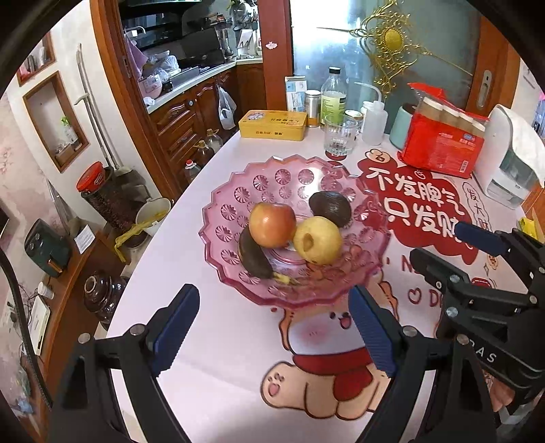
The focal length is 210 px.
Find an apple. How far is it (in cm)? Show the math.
Location: (273, 223)
Edges: (248, 223), (296, 227)
Size in the image = sqrt((296 - 248)^2 + (227 - 223)^2) = 48 px
Physical size: about 6.5 cm
Depth = focal length * physical size / size in the image = 210 * 6.5 / 48 = 28.4 cm
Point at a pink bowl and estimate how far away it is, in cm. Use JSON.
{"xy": [290, 180], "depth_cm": 38.0}
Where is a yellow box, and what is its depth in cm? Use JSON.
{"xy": [279, 125], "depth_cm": 50.6}
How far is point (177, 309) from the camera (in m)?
0.088
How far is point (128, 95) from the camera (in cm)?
68.0
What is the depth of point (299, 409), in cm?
19.5
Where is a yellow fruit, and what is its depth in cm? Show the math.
Location: (316, 240)
Edges: (295, 232), (341, 247)
Size in the image = sqrt((341 - 295)^2 + (247 - 232)^2) = 48 px
Physical size: about 6.6 cm
Depth = focal length * physical size / size in the image = 210 * 6.6 / 48 = 28.9 cm
